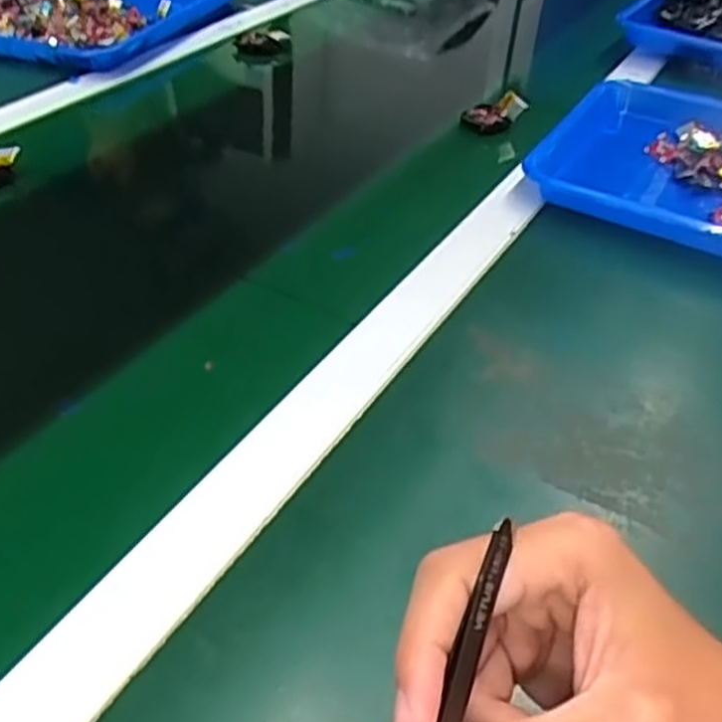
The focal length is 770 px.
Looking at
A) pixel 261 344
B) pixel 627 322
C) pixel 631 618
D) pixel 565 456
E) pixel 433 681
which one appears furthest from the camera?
pixel 627 322

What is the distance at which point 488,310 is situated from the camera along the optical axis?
51.1 centimetres

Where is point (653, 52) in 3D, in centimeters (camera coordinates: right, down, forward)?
(32.3, -34.1, 85.7)

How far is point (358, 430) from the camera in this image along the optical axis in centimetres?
40.8

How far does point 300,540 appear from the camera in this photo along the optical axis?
0.35m

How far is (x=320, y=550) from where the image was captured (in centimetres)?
35.2

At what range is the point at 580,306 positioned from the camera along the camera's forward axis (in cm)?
53.5

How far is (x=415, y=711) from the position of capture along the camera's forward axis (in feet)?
0.69

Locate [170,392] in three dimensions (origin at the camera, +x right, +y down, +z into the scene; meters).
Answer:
(-0.107, 0.018, 0.429)

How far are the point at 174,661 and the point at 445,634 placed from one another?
0.450 ft

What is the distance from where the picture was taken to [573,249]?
584 mm

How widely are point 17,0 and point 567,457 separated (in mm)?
826

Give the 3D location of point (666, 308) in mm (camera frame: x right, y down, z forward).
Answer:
(212, -37, 547)

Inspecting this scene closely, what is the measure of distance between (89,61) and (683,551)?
26.76 inches

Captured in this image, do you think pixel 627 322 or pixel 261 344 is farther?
pixel 627 322

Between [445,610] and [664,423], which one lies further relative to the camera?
[664,423]

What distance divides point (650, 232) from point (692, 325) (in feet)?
0.27

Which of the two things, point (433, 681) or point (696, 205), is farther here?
point (696, 205)

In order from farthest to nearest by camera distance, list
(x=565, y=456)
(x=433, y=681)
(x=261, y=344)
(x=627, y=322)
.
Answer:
(x=627, y=322) → (x=261, y=344) → (x=565, y=456) → (x=433, y=681)

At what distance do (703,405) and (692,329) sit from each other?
8.9 centimetres

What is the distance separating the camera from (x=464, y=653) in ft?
0.73

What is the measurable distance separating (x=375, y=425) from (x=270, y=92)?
209.3cm

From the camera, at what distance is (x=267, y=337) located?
0.47 meters
